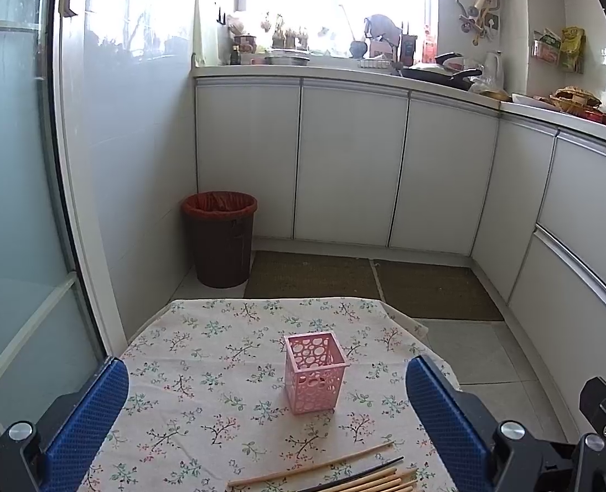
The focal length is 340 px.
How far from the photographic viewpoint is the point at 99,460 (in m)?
0.336

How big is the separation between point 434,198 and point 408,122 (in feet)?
1.081

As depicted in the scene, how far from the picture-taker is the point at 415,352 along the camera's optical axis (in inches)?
23.64

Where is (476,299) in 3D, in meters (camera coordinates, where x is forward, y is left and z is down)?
(1.253, -0.713, 0.208)

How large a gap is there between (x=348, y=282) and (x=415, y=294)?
266mm

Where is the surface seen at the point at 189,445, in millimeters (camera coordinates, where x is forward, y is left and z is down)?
(394, 152, 275)

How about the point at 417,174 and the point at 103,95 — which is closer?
the point at 103,95

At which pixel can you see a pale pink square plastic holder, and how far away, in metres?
(315, 372), 0.433 metres

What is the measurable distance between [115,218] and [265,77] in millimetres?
756

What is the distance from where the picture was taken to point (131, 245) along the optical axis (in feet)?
2.694

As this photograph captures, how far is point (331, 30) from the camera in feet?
5.132

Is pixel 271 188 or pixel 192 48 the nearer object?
pixel 192 48

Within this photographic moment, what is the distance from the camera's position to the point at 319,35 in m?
1.575

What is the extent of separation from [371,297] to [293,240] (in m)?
0.415

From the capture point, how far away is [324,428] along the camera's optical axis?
0.449m

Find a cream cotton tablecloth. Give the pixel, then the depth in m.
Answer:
(181, 390), 0.483 m

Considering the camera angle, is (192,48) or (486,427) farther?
(192,48)

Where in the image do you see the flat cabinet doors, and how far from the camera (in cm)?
(350, 163), 127.4 cm

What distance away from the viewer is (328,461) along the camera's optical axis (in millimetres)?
393

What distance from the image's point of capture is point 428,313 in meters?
1.166

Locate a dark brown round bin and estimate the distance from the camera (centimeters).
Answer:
(221,238), 111.7 centimeters
